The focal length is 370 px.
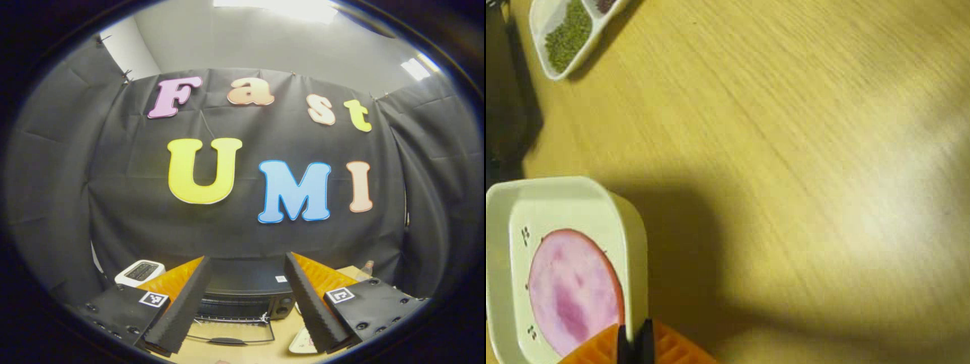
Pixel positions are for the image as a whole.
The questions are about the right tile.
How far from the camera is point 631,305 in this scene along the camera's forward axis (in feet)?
0.418

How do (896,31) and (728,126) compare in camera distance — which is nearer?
(896,31)

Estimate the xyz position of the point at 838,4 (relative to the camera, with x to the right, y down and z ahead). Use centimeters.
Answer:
(6.0, -9.5, 15.4)

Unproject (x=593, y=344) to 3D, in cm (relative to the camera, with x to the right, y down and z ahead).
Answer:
(-4.5, 6.8, 11.3)

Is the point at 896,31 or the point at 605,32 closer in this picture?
the point at 896,31

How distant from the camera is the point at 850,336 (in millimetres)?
145

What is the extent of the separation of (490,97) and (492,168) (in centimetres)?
8.9

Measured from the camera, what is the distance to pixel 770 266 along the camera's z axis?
0.174m

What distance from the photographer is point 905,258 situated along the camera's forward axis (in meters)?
0.136

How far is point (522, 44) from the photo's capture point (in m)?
0.366

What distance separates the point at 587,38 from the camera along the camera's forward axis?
24.4cm

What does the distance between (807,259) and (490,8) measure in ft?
1.749

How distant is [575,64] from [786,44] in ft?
0.585

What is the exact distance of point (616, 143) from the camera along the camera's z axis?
0.248 m

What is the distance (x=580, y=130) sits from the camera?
278 mm

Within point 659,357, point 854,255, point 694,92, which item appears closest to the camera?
point 659,357

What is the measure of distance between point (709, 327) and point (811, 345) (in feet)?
0.209
